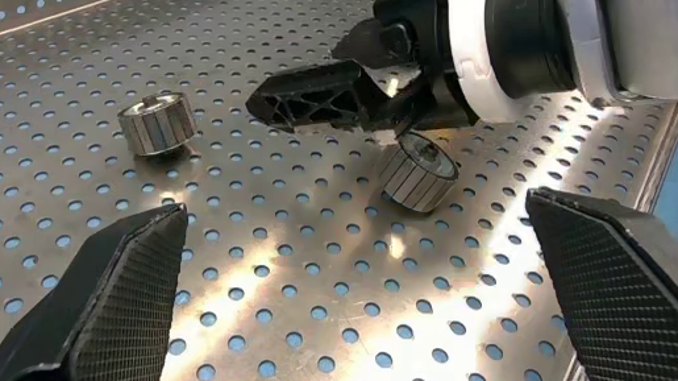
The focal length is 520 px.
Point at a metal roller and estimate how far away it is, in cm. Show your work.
Position in the image: (158, 123)
Opposite edges: (124, 134), (191, 113)
Size in pixels = sqrt((191 - 124)^2 + (134 - 113)^2) = 70 px
Actual size: about 3.4 cm
Distance = focal length * actual size / size in pixels = 520 * 3.4 / 70 = 25.3 cm
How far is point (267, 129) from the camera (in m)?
0.28
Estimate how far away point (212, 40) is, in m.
0.36
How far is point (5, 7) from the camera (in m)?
0.35
